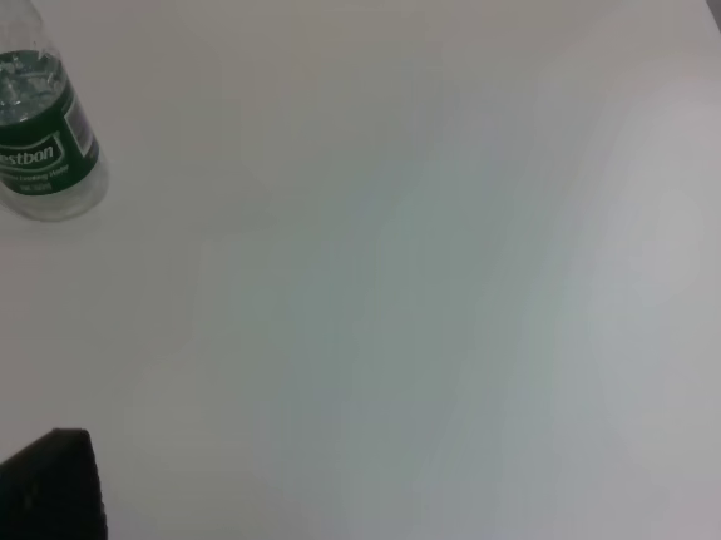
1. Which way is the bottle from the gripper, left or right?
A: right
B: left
B
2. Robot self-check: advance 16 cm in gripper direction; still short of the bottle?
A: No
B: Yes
B
